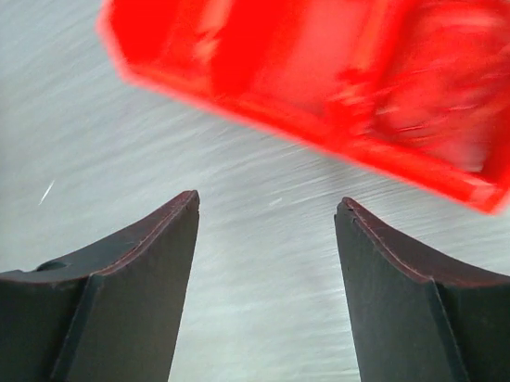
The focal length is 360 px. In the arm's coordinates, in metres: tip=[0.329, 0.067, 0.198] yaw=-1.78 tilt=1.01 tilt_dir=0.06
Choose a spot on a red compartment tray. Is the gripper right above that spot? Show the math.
Red compartment tray: pixel (407, 57)
Going straight down, the gripper lands at: (349, 196)
Error right in the picture ≈ 0.052 m
Error up in the picture ≈ 0.117 m
Picture right, in the arm's axes = (cos(yaw), sin(yaw)) = (cos(-1.78), sin(-1.78)) = (-0.208, -0.978)
Picture up, in the arm's axes = (-sin(yaw), cos(yaw)) = (0.978, -0.208)
Move = error right * picture right + error up * picture up = 0.052 * (-0.208, -0.978) + 0.117 * (0.978, -0.208) = (0.104, -0.075) m
Target = tip + move = (0.329, 0.067) + (0.104, -0.075) = (0.433, -0.008) m
Length of the move = sqrt(0.104^2 + (-0.075)^2) = 0.128 m
Lined up (within 0.02 m)? 0.128 >= 0.02, so no
